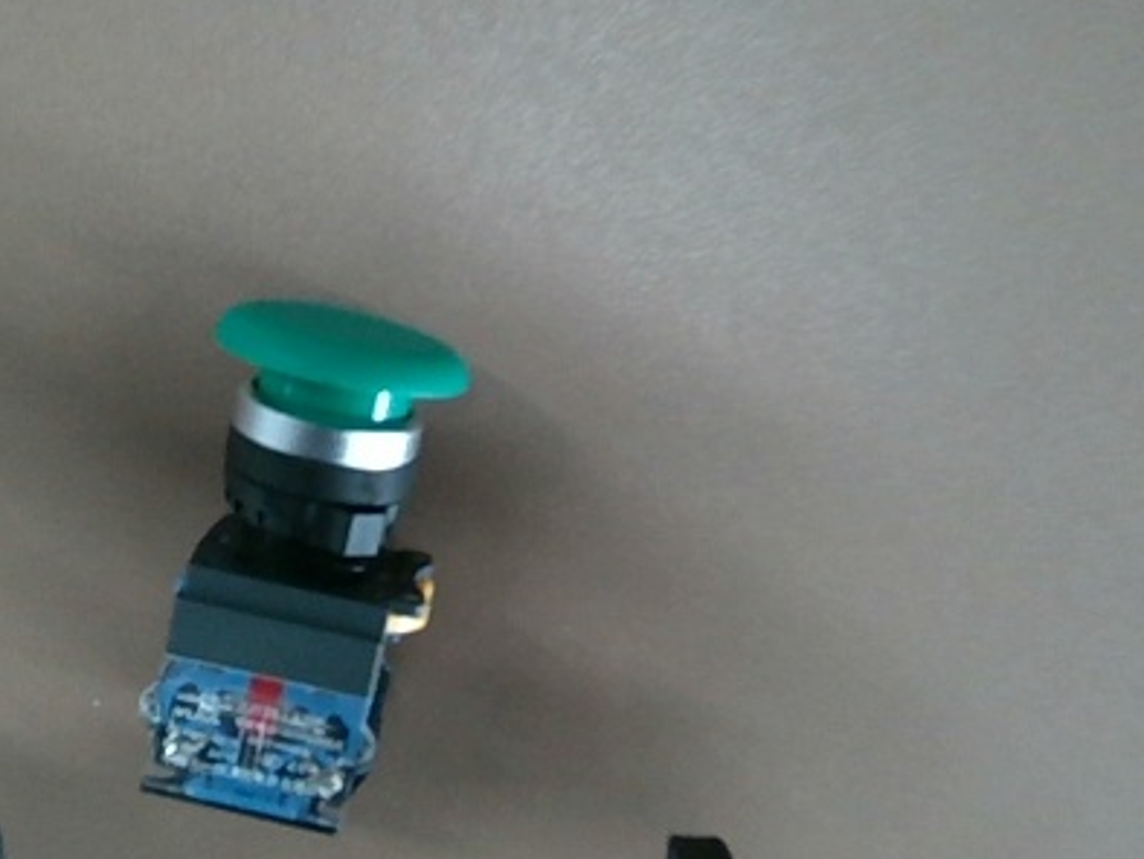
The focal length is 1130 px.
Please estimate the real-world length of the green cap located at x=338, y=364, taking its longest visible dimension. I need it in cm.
About 3.6 cm
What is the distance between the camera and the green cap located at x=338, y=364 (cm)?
About 15.8 cm
